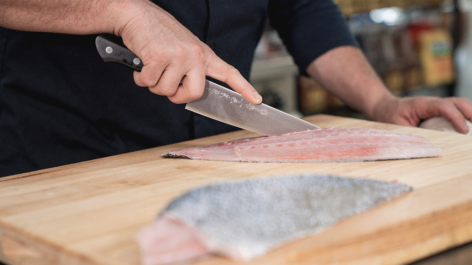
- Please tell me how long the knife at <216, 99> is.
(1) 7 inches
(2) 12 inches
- (2) 12 inches
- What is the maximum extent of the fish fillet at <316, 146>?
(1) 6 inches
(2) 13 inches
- (2) 13 inches
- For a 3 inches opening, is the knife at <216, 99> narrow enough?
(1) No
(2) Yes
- (2) Yes
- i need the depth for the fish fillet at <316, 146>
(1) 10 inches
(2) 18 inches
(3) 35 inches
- (3) 35 inches
